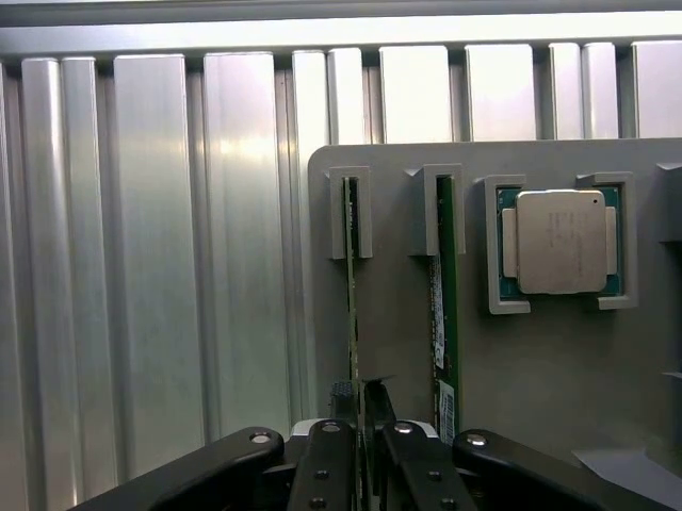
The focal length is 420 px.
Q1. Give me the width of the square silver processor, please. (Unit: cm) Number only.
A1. 3.8

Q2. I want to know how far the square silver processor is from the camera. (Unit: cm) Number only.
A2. 17.2

